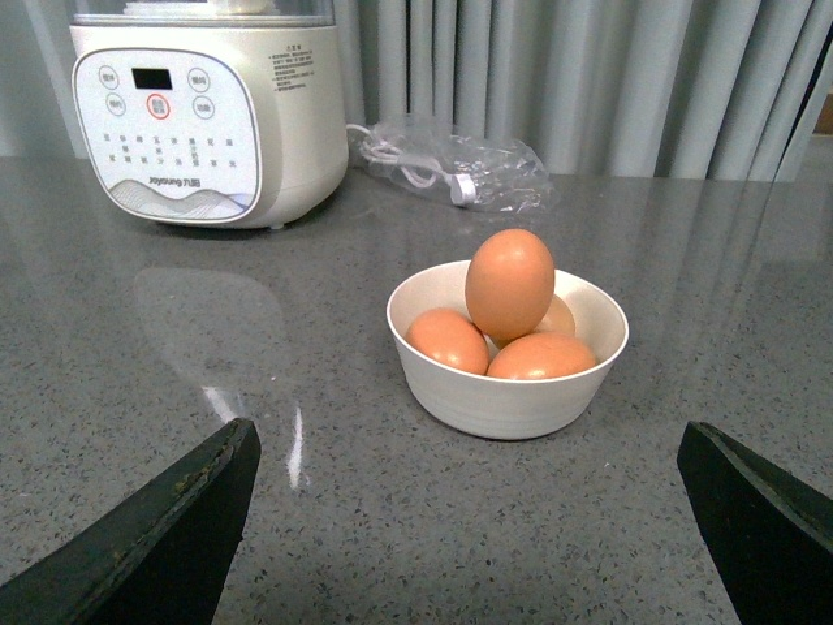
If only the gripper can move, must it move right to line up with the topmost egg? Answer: yep
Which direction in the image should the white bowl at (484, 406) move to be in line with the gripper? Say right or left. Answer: left
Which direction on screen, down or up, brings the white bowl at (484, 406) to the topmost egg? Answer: up
